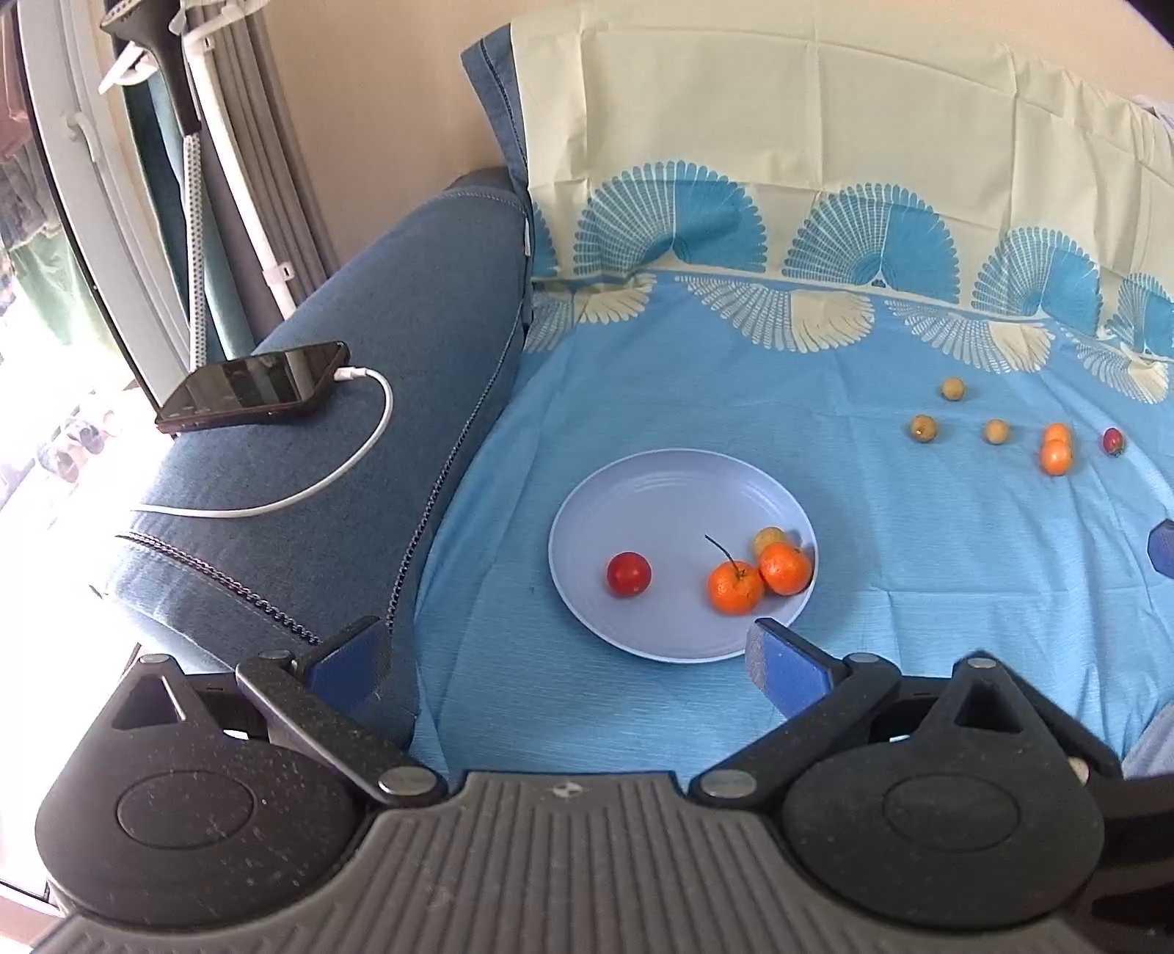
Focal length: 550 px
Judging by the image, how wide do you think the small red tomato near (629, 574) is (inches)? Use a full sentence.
The real-world width of the small red tomato near (629, 574) is close to 1.2 inches.
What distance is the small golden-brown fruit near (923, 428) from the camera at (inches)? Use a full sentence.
In camera coordinates, the small golden-brown fruit near (923, 428) has a depth of 17.7 inches.
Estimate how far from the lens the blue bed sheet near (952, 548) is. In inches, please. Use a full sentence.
The range from the camera to the blue bed sheet near (952, 548) is 14.6 inches.
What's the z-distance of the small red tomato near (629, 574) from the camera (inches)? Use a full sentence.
The small red tomato near (629, 574) has a depth from the camera of 14.6 inches.
